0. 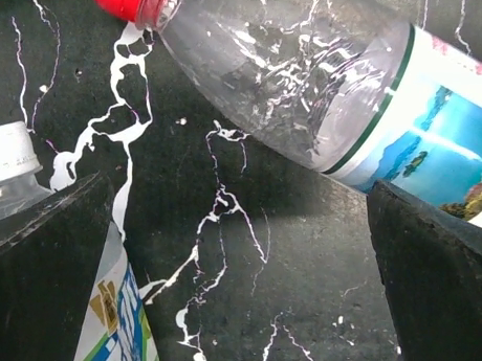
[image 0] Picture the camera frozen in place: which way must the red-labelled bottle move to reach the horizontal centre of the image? left
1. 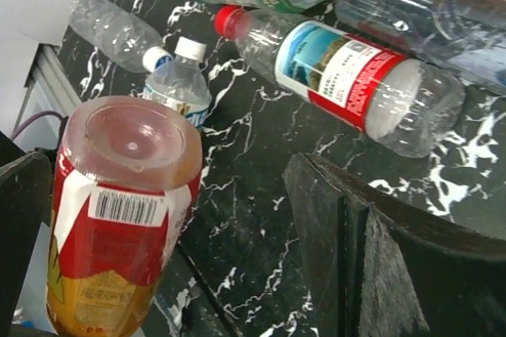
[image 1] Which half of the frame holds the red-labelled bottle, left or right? left
